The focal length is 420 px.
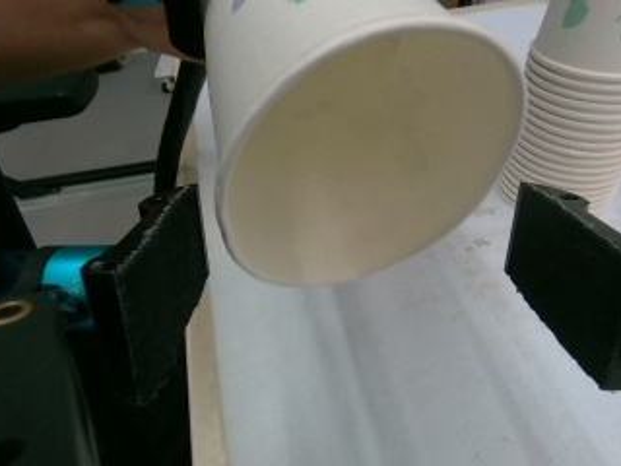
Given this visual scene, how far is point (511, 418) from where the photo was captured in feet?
0.576

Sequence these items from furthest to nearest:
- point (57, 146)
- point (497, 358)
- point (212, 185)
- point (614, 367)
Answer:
point (57, 146)
point (212, 185)
point (497, 358)
point (614, 367)

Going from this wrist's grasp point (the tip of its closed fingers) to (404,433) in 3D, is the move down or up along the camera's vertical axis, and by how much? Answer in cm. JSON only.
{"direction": "down", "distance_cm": 7.8}

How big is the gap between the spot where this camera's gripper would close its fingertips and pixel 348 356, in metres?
0.108

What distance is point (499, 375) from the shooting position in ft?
0.623

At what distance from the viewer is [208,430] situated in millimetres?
185

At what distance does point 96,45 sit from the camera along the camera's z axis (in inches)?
10.59

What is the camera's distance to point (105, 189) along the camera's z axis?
1.430 metres

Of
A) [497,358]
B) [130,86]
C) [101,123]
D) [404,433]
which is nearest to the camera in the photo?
[404,433]

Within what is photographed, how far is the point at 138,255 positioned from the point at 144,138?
1.771 m

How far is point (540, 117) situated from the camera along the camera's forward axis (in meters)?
0.234

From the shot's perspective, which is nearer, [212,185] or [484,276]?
[484,276]

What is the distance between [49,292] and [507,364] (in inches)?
7.40

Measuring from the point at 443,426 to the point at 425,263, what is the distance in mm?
95

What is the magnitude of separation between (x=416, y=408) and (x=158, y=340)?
0.137 m

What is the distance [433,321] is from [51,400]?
0.191m

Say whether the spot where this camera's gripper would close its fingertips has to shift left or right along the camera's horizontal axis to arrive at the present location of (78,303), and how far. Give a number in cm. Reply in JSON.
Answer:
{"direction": "left", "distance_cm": 5.4}

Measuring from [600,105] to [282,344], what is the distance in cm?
20.4

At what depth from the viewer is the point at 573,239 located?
0.280 feet

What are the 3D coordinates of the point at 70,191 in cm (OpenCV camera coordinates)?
(-80.0, -14.0, 142.9)

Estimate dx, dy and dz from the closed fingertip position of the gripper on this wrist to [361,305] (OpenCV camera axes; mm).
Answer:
(15, 33, 115)

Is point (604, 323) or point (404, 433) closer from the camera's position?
point (604, 323)

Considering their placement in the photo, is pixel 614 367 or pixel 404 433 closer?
pixel 614 367

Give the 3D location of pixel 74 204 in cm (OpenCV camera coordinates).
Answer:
(-75.4, -9.0, 136.9)

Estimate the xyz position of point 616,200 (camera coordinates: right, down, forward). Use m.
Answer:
(0.202, -0.021, 0.270)

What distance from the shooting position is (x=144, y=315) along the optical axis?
79 millimetres

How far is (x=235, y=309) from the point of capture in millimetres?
233
